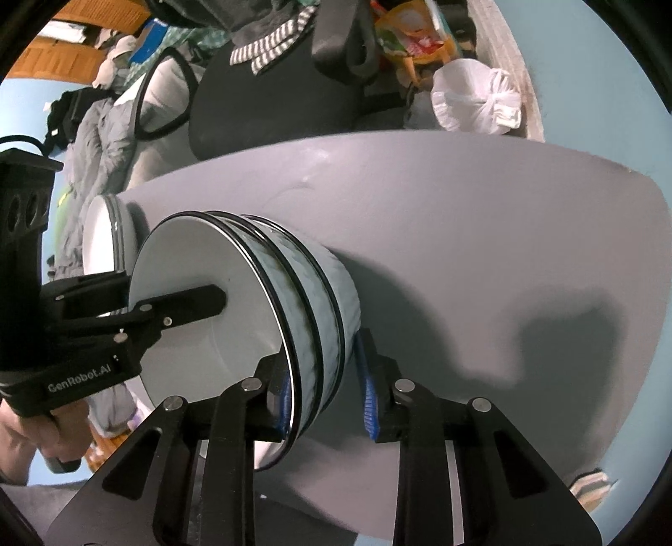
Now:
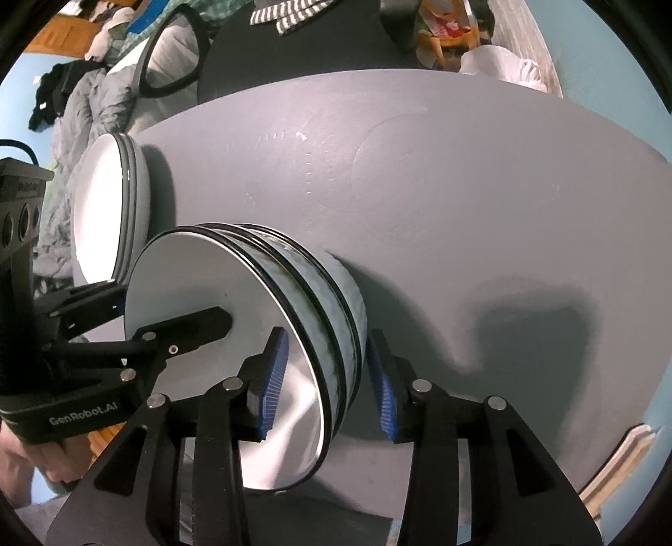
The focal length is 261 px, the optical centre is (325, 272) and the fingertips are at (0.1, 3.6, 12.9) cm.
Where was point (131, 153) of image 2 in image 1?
[117, 212]
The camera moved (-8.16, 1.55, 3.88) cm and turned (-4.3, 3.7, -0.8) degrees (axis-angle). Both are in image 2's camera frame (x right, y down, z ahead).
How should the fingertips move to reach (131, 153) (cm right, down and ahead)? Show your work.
Match in image 1: (117, 212)
Lens distortion: too large to triangulate
Depth ≈ 16.2 cm
Right of the camera ≈ -16.9 cm
Down from the camera ≈ -10.4 cm
From the fingertips = (right, down, depth) - fingertips = (-16.9, -10.4, 16.2) - (0.1, 3.6, 12.9) = (-17.0, -14.0, 3.3) cm
Between the fingers? no
